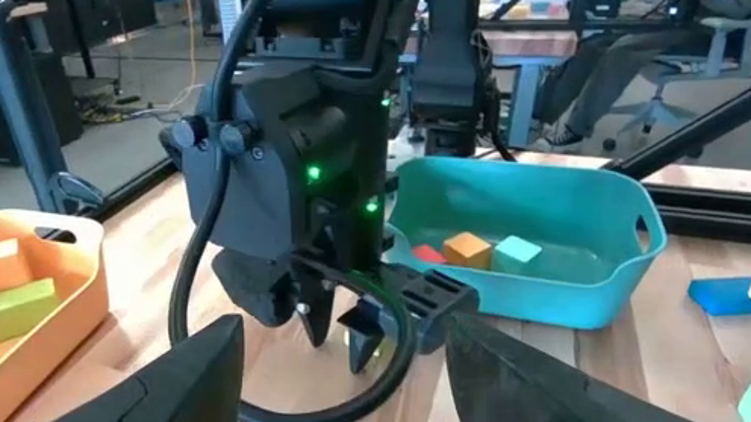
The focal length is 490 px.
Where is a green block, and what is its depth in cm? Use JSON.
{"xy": [15, 309], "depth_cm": 39.9}
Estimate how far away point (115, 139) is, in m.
3.226
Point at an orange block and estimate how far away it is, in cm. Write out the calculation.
Position in the image: (465, 250)
Edge pixels: (444, 245), (490, 253)
Size in the image = √((490 - 444)² + (253 - 245)²) = 47 px
Actual size ≈ 4.0 cm
Depth = focal length · actual size / size in the image = 490 · 4.0 / 47 = 41.7 cm
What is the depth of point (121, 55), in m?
4.686
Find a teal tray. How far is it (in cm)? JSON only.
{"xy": [577, 211], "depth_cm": 44.8}
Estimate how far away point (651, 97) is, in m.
2.632
